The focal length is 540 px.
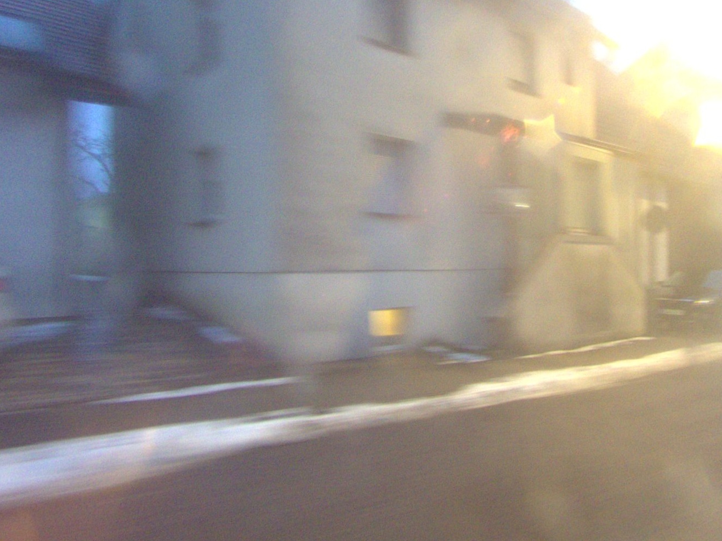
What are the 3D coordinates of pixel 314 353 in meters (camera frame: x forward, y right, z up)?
(7.99, -0.68, -1.18)

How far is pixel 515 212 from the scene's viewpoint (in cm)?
855

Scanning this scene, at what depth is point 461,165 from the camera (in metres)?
9.96

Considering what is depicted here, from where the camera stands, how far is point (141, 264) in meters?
12.3

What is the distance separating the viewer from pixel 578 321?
9991mm

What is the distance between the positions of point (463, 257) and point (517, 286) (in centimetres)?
141

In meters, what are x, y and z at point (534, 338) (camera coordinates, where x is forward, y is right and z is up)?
(9.14, 2.93, -1.10)

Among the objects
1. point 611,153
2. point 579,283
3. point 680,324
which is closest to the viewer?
point 579,283

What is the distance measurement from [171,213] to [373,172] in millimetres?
4476

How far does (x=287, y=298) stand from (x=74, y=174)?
428cm

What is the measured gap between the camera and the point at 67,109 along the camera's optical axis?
344 inches

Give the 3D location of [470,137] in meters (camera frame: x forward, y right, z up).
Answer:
(10.08, 2.04, 2.40)

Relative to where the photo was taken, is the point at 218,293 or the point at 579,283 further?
the point at 579,283

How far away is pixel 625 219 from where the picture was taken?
11258 millimetres

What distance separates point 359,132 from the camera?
333 inches

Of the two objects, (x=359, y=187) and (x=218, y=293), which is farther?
(x=218, y=293)

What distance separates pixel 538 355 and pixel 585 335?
175 centimetres

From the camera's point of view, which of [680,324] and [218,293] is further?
[680,324]

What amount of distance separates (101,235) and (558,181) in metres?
12.7

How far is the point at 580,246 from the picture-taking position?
9997 millimetres

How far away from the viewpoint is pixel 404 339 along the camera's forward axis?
30.5 ft

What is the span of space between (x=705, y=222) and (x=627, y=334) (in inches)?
357

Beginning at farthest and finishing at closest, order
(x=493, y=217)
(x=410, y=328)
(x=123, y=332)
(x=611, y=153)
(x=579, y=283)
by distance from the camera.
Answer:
1. (x=611, y=153)
2. (x=579, y=283)
3. (x=410, y=328)
4. (x=493, y=217)
5. (x=123, y=332)
